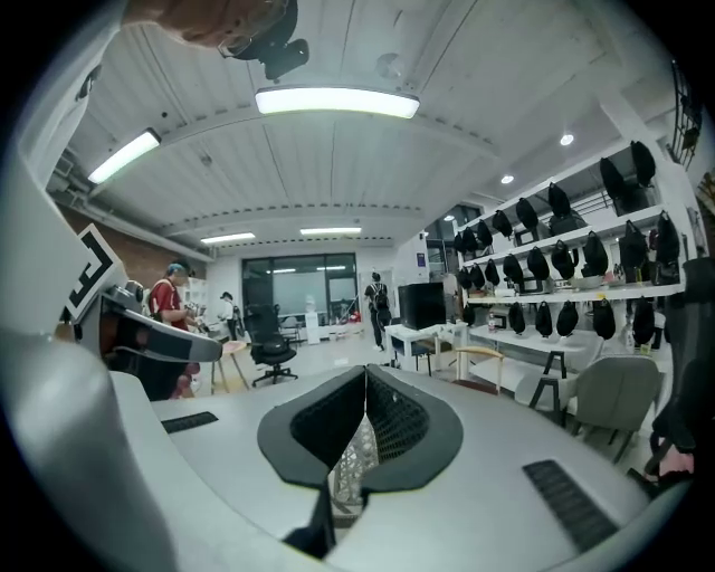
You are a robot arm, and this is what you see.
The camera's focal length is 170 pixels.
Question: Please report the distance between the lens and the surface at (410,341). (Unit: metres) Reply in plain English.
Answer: Along the camera's viewing axis, the surface at (410,341) is 1.55 meters out.

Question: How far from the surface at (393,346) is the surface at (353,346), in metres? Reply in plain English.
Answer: The segment joining the surface at (353,346) and the surface at (393,346) has a length of 1.74 meters.

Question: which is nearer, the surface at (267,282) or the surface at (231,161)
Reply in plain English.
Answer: Comparing the surface at (267,282) with the surface at (231,161), the nearer to the camera is the surface at (231,161).

